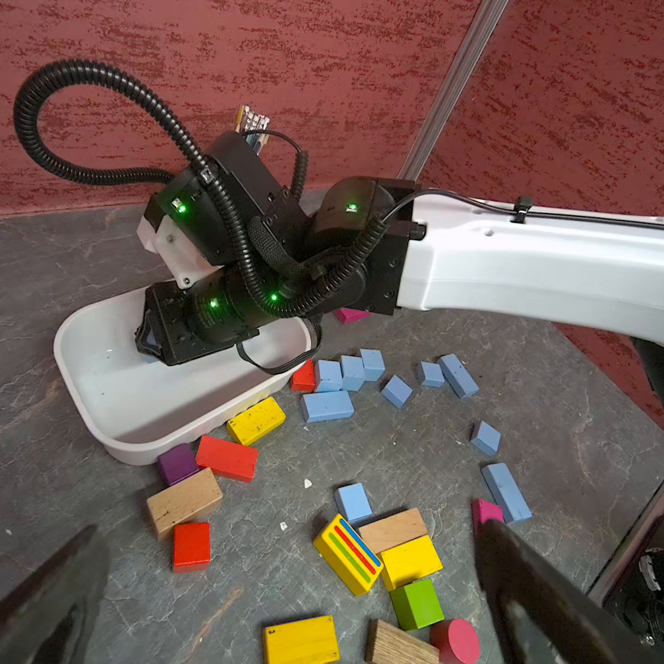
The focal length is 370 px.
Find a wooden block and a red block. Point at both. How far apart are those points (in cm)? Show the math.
Wooden block: pixel (191, 499), depth ≈ 33.0 cm
Red block: pixel (228, 457), depth ≈ 37.6 cm
Offset across the image ≈ 3.1 cm
Depth offset = 37.6 - 33.0 = 4.6 cm
Total distance = √(offset across the image² + depth offset²) = √(3.1² + 4.6²) = 5.5 cm
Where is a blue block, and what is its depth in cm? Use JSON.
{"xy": [497, 473], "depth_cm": 45.2}
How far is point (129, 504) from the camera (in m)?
0.34
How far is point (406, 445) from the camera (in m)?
0.46
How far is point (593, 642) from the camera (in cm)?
6.1
